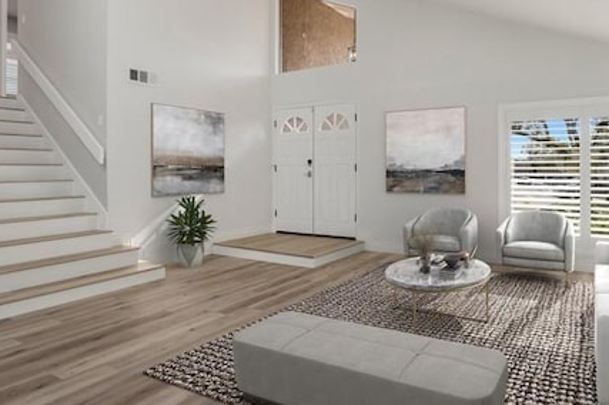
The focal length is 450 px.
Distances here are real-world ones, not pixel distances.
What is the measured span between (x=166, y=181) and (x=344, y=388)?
4.76 meters

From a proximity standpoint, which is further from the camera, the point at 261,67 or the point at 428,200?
the point at 261,67

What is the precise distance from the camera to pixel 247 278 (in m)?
5.46

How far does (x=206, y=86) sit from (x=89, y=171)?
6.55 feet

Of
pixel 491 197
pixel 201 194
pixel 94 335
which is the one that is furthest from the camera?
pixel 201 194

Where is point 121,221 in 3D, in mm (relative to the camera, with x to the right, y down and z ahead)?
(-2202, 211, 5913)

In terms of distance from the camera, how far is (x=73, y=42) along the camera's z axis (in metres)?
6.06

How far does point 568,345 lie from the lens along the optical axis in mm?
3145

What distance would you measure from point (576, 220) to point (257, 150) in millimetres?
4926

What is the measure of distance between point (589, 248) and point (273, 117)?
523 centimetres

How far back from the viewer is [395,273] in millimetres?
3959

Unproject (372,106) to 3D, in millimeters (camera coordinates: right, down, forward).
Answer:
(1050, -1466, 6687)

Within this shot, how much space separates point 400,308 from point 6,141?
543 centimetres

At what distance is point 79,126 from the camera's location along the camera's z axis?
593cm

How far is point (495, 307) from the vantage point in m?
4.06

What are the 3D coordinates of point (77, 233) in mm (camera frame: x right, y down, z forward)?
(-2559, 325, 5597)

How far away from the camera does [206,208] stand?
6904 mm

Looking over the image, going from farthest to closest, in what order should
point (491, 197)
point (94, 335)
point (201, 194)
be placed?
point (201, 194) > point (491, 197) > point (94, 335)

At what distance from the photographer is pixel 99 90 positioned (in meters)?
5.77

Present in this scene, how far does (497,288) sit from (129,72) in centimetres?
507

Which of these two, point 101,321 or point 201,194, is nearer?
point 101,321

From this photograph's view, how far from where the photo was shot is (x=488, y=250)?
581 cm

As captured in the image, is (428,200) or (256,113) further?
(256,113)
